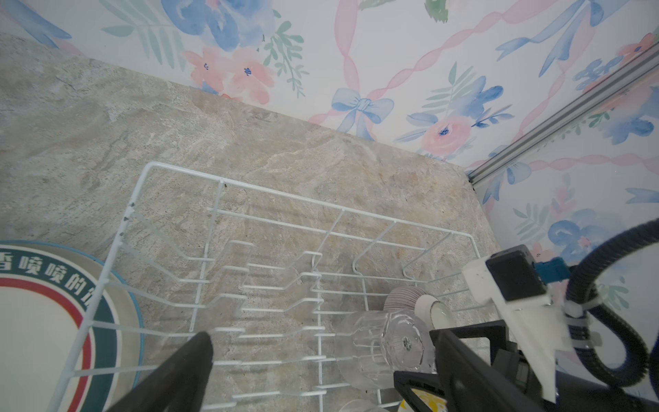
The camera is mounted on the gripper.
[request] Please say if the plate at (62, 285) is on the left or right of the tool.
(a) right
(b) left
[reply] b
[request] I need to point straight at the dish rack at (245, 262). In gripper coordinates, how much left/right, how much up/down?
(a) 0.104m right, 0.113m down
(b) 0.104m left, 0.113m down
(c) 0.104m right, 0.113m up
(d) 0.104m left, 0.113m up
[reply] b
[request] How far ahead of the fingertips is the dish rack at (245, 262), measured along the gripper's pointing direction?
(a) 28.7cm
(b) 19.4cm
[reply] b
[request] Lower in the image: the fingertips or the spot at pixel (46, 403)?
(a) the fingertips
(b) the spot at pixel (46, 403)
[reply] b
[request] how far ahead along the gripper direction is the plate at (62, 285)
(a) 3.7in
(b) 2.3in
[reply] a
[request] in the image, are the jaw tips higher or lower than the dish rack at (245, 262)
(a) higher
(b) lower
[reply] b
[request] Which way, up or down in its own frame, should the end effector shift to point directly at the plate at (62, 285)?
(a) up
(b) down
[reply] b
